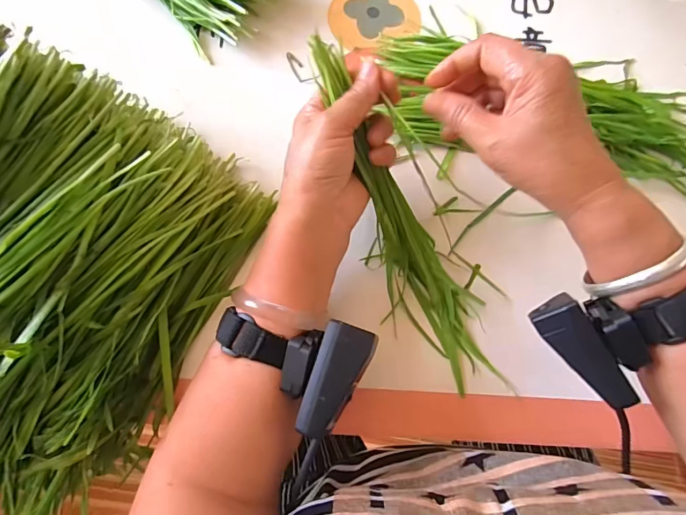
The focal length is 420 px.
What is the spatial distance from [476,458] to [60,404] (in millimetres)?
285

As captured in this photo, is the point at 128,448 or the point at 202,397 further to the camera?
the point at 128,448

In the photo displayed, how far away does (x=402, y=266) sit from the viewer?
0.347m

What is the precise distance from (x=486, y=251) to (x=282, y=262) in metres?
0.202

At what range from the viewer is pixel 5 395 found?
10.23 inches

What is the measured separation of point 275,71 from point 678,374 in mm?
394

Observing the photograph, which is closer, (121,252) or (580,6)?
(121,252)

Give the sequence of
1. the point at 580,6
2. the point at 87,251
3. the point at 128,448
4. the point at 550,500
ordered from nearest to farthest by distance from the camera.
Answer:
the point at 550,500, the point at 87,251, the point at 128,448, the point at 580,6

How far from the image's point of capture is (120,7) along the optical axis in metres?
0.413

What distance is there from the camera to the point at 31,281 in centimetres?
25.5

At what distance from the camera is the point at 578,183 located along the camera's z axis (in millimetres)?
250

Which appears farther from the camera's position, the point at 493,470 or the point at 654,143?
the point at 654,143

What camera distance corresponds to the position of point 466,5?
0.460 m

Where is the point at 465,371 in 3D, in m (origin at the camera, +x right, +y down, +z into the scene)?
(0.095, 0.089, 0.338)

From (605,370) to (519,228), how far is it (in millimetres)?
142

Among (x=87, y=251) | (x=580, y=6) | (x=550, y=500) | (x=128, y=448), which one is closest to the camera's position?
(x=550, y=500)

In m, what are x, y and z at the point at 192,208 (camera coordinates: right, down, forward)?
(-0.113, -0.037, 0.311)

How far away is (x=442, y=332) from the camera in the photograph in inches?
13.58

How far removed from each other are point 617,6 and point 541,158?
35.9 cm

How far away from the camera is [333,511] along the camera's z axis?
0.731ft

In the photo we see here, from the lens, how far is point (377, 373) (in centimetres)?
33.1

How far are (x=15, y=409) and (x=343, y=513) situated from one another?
8.55 inches

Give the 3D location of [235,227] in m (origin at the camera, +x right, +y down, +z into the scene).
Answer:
(-0.090, -0.024, 0.346)
